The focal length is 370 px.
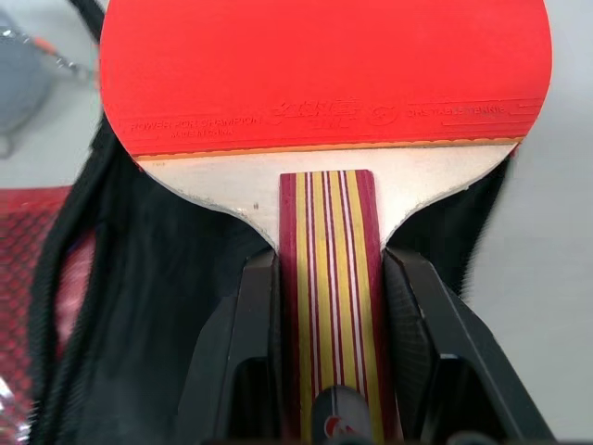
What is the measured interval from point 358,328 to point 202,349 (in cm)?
3.4

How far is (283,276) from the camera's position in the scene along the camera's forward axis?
84mm

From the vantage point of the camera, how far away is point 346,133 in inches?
4.21

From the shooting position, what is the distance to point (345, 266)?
0.084 m

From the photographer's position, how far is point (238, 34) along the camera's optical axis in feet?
0.377

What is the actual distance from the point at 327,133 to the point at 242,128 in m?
0.025

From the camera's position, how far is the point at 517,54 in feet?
0.363

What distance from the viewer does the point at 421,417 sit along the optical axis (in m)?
0.064

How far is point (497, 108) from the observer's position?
0.355 ft

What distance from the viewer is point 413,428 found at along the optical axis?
6.5 cm

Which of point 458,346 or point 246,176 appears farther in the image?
point 246,176

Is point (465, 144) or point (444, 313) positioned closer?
point (444, 313)

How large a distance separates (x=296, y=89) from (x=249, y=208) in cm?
4.0

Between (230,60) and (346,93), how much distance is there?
0.123 feet

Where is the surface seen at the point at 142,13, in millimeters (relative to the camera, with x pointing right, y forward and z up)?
(-47, 116, 66)

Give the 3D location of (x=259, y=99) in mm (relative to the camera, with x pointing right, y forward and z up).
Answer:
(-9, 111, 37)

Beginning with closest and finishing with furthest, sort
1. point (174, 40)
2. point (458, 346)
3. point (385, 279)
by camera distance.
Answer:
point (458, 346), point (385, 279), point (174, 40)

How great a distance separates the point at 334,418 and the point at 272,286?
0.027m

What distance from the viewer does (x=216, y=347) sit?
0.062 meters

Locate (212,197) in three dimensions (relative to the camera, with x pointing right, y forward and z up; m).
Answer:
(-0.022, 0.104, 0.006)

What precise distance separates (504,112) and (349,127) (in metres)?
0.047

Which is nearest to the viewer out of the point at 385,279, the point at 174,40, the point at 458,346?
the point at 458,346
